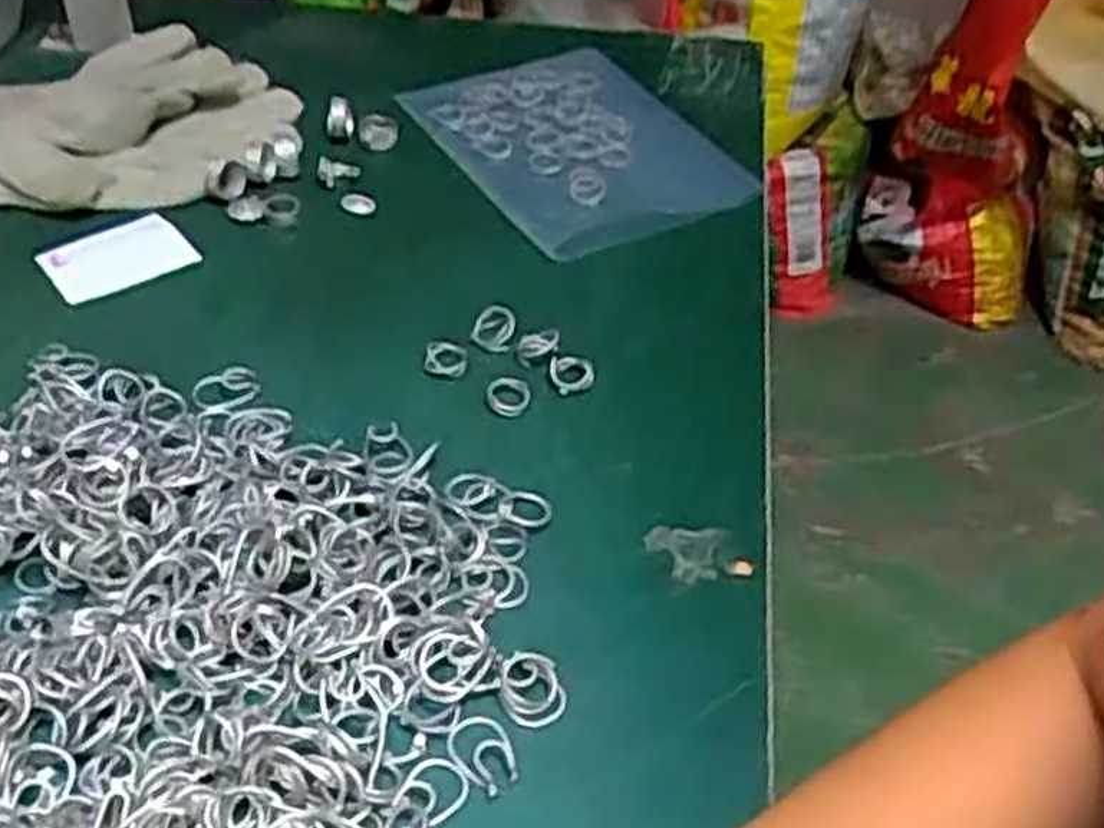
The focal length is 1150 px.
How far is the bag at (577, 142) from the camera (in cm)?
70.8
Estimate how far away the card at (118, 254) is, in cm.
63.6
